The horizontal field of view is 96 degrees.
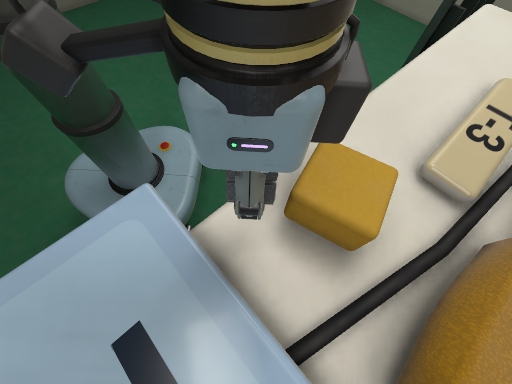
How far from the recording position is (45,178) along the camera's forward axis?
1119 mm

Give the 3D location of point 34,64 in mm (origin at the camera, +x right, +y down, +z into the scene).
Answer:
(-91, -52, 94)

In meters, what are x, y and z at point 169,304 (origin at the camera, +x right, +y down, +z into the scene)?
(-0.076, 0.098, 0.200)

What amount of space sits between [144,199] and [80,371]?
0.149 meters

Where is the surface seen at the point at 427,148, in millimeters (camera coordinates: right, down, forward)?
(248, -63, 331)

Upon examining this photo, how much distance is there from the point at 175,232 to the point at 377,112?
346 mm

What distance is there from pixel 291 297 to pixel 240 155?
7.32 inches

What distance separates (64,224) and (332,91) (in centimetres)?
128.9

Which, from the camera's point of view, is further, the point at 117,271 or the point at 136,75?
the point at 136,75

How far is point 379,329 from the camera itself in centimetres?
22.2

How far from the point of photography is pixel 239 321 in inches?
7.68

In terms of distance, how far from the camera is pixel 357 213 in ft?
0.700

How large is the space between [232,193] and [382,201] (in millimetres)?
144

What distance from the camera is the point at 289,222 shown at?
0.271m

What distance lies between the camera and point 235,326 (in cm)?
19.3

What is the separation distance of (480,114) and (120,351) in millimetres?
520

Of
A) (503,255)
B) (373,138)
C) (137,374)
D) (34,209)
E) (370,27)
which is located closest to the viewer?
(137,374)

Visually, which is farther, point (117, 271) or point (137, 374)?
point (117, 271)

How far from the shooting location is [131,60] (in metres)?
1.567

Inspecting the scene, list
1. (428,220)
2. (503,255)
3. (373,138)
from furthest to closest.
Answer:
(373,138) > (428,220) > (503,255)

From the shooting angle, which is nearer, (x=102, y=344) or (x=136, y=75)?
(x=102, y=344)

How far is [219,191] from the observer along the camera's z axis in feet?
3.674

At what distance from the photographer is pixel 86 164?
860mm
